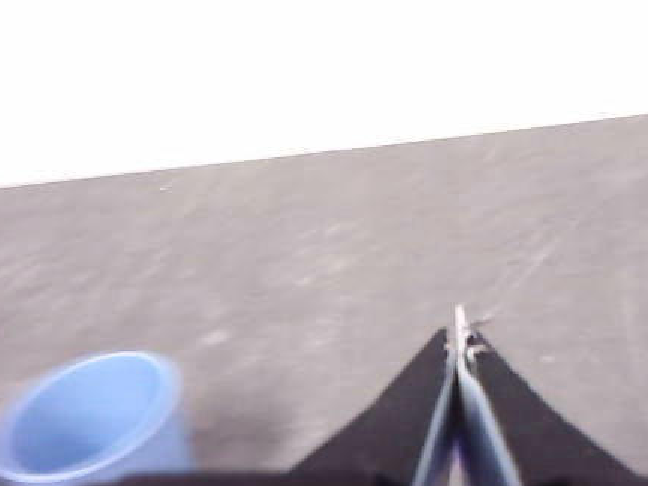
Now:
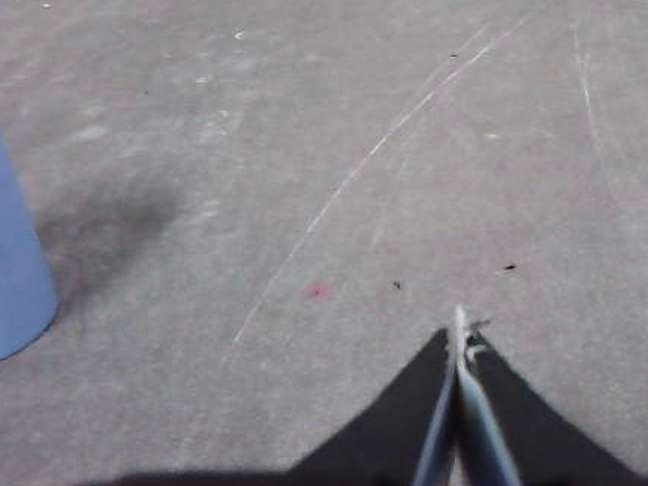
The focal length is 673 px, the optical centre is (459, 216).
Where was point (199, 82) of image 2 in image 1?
[302, 284]
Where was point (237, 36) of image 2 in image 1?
[330, 231]
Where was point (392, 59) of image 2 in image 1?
[461, 264]
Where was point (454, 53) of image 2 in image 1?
[514, 259]
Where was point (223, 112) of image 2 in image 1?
[323, 320]
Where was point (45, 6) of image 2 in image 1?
[166, 188]
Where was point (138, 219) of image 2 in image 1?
[260, 434]
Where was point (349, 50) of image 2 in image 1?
[424, 252]
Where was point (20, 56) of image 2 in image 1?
[150, 246]
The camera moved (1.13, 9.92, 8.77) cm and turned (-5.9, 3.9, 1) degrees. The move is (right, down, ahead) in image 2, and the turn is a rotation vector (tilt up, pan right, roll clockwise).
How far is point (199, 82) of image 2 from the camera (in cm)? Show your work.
Match in image 1: (302, 284)
Lens distortion: small
Corrected for the turn = (302, 284) rotated by (5.9, -3.9, -1) degrees = (254, 218)
Parallax in y = 218 - 82 = 136 px
Pixels from centre = 218 - 216 = 2 px
Depth = (focal length * move down - pixels from centre * move ahead) / parallax = (673 * 9.92 - 2 * 8.77) / 136 = (6676.16 - 17.54) / 136 = 6658.62 / 136 = 49.0 cm
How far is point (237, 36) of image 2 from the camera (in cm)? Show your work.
Match in image 1: (330, 231)
Lens distortion: small
Corrected for the turn = (330, 231) rotated by (5.9, -3.9, -1) degrees = (281, 164)
Parallax in y = 164 - 36 = 128 px
Pixels from centre = 164 - 216 = -52 px
Depth = (focal length * move down - pixels from centre * move ahead) / parallax = (673 * 9.92 - (-52) * 8.77) / 128 = (6676.16 - (-456.04)) / 128 = 7132.2 / 128 = 55.7 cm
